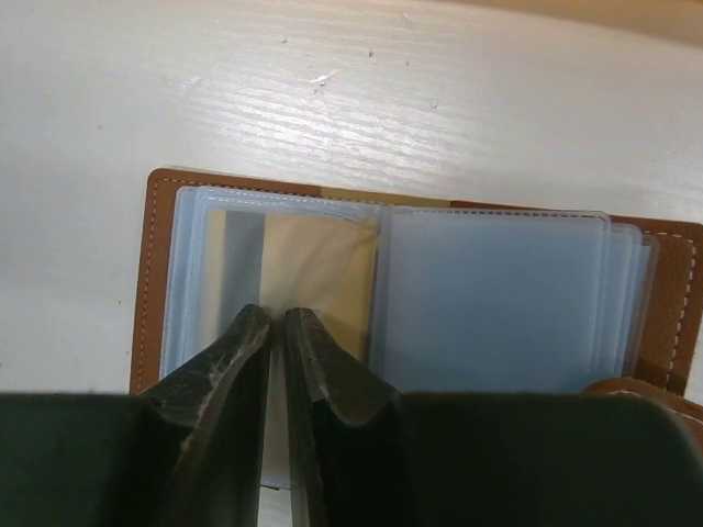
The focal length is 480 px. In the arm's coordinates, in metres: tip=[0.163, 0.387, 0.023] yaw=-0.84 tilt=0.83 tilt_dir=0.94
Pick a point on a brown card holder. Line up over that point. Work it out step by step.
Brown card holder: pixel (688, 240)
Going straight down, the gripper lands at: (281, 315)
Gap right in the picture ≈ 0.118 m
Gap up in the picture ≈ 0.026 m
Picture right, in the arm's axes = (cos(yaw), sin(yaw)) = (cos(-0.84), sin(-0.84)) = (0.667, -0.745)
Picture up, in the arm's axes = (-sin(yaw), cos(yaw)) = (0.745, 0.667)
Move = gap right × picture right + gap up × picture up = 0.118 × (0.667, -0.745) + 0.026 × (0.745, 0.667) = (0.098, -0.071) m
Target = tip + move = (0.163, 0.387) + (0.098, -0.071) = (0.261, 0.316) m
Length of the move = √(0.098² + (-0.071)²) = 0.121 m
Lined up before moving (within 0.02 m)? 0.121 ≥ 0.02, so no
